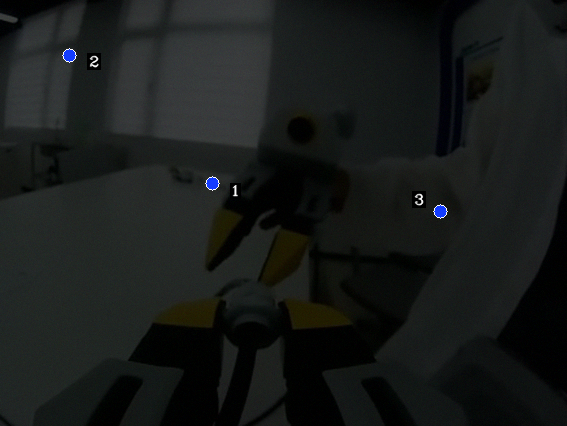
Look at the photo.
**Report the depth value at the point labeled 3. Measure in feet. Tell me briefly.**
About 1 ft.

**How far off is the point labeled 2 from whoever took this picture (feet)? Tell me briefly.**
About 7 ft.

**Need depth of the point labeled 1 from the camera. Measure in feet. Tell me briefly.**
It's about 5 ft away.

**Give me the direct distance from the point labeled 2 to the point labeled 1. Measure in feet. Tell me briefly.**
Just about 9 ft.

